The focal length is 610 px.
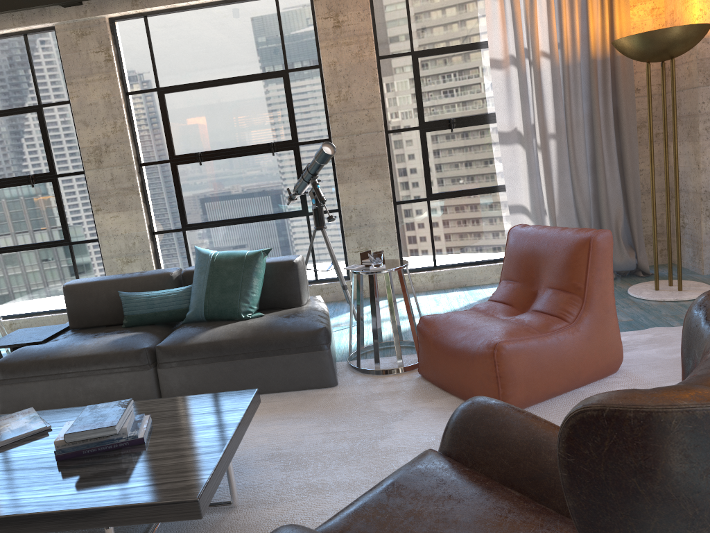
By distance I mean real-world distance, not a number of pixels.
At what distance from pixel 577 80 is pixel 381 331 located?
8.82ft

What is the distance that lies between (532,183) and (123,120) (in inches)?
141

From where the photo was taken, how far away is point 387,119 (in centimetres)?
535

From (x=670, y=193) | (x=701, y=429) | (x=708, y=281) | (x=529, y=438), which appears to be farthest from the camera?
(x=670, y=193)

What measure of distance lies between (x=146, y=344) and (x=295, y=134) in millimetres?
2510

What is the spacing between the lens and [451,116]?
5.32m

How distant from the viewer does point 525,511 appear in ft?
4.82

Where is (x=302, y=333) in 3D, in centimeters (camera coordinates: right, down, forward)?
(-30, 38, 350)

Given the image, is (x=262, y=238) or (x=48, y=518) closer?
(x=48, y=518)

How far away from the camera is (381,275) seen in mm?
5545

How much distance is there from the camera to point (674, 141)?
4.26 metres

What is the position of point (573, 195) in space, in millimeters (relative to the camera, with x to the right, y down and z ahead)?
(1846, -600, 5188)

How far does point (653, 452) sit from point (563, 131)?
465cm

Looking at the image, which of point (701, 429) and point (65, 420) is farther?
point (65, 420)

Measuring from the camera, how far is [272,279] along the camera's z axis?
13.1 feet

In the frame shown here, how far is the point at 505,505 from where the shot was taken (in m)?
1.49

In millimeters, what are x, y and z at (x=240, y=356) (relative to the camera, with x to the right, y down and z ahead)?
(-652, 513, 3516)

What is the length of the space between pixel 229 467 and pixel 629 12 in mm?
4585

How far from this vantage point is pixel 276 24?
5257mm

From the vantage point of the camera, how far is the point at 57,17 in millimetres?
5215

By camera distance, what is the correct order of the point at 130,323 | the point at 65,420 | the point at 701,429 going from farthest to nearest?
the point at 130,323 → the point at 65,420 → the point at 701,429

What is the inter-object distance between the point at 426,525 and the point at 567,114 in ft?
14.2
